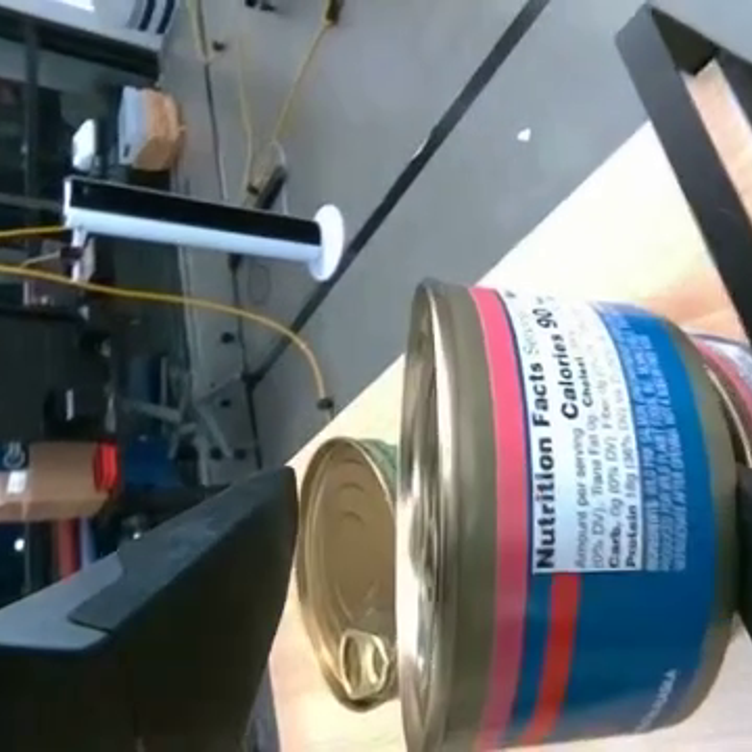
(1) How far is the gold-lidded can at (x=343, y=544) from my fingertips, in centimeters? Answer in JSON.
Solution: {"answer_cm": 12.9}
